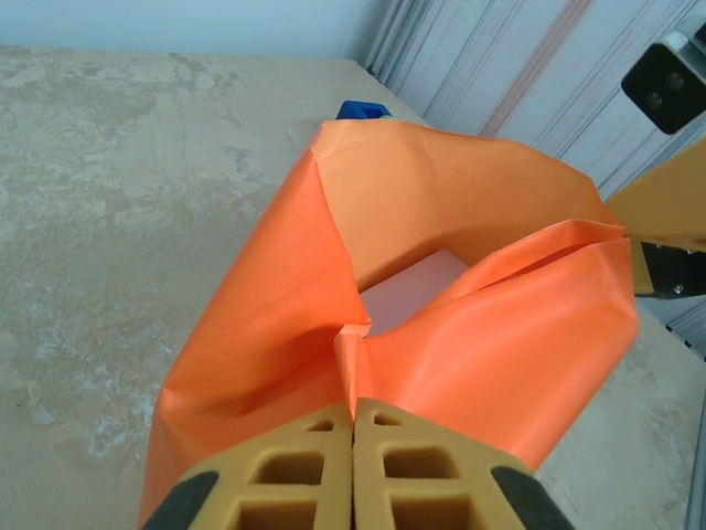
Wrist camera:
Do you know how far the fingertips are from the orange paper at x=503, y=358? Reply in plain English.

Straight-line range from the fingertips to the orange paper: 54 mm.

